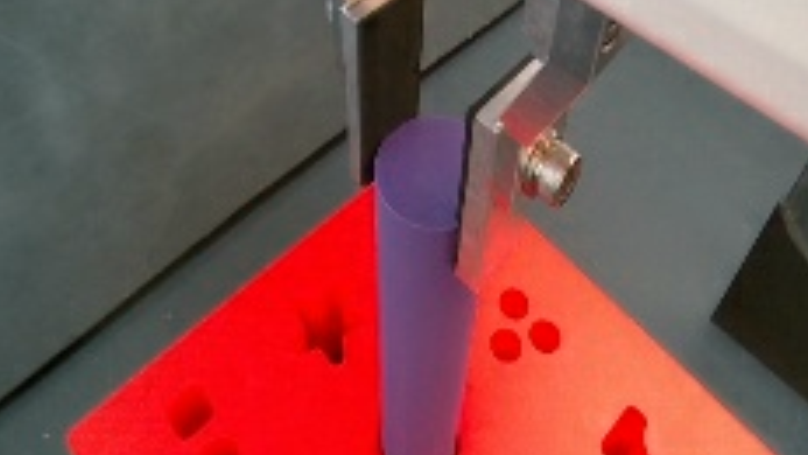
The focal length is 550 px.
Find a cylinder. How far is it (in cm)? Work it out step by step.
Location: (424, 309)
Opposite edges: (379, 303), (473, 301)
Apparent span = √((473 − 379)² + (303 − 301)²) = 94 px
Physical span ≈ 2.8 cm
Distance = focal length × physical span ÷ apparent span = 550 × 2.8 ÷ 94 = 16.4 cm
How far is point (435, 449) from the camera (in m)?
0.212
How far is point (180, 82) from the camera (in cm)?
33.6
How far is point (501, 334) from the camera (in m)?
0.269
